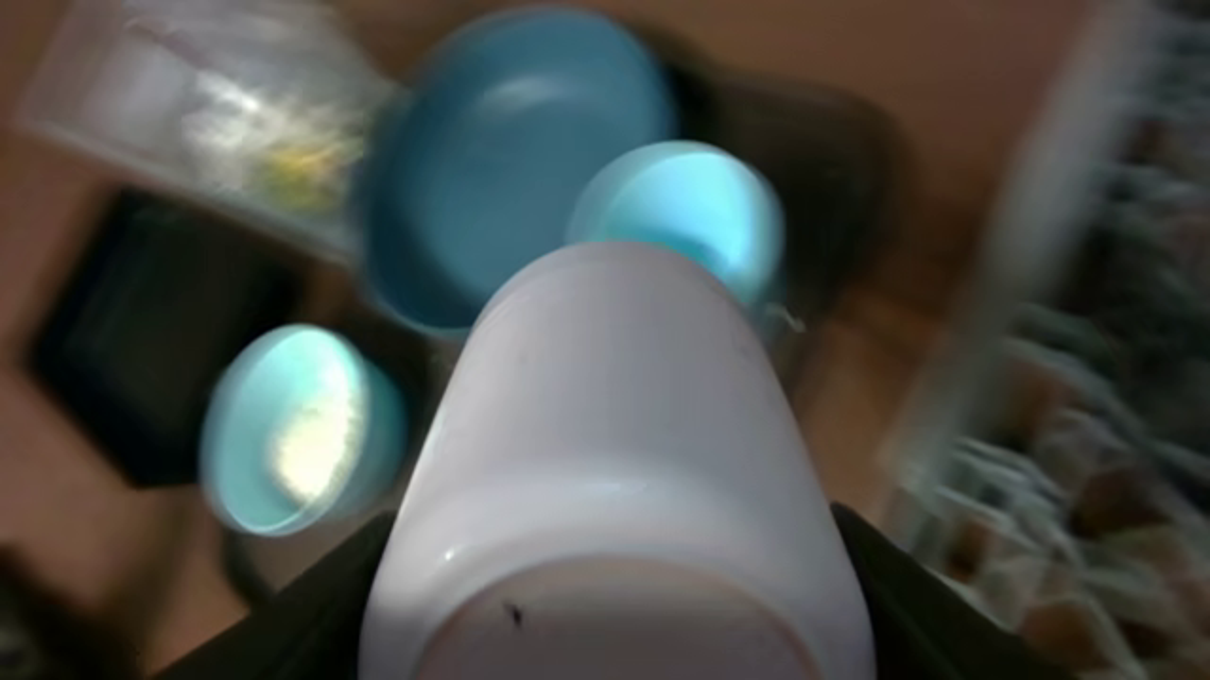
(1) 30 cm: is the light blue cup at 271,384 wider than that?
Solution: no
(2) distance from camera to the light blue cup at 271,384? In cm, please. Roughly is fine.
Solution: It's 39 cm away.
